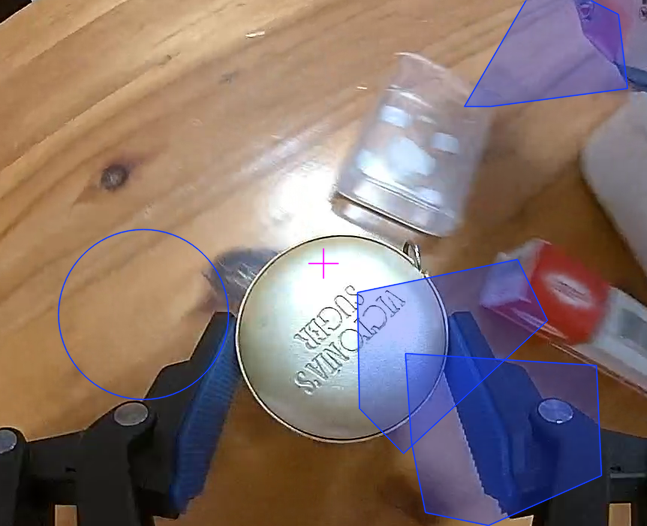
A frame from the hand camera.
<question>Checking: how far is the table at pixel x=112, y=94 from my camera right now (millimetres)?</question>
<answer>219 millimetres</answer>
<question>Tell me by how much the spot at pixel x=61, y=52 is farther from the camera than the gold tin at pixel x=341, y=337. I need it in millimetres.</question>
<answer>111 millimetres</answer>
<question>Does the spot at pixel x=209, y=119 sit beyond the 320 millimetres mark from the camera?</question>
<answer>No</answer>
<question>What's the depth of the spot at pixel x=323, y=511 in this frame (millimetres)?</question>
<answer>192 millimetres</answer>
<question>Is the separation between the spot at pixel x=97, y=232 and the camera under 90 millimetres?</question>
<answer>No</answer>
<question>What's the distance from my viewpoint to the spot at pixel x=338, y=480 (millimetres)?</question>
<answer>196 millimetres</answer>
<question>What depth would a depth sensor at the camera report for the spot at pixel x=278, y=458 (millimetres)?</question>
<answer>195 millimetres</answer>
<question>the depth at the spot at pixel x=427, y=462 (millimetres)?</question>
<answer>200 millimetres</answer>
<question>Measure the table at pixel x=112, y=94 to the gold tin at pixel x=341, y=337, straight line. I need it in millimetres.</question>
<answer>193 millimetres</answer>
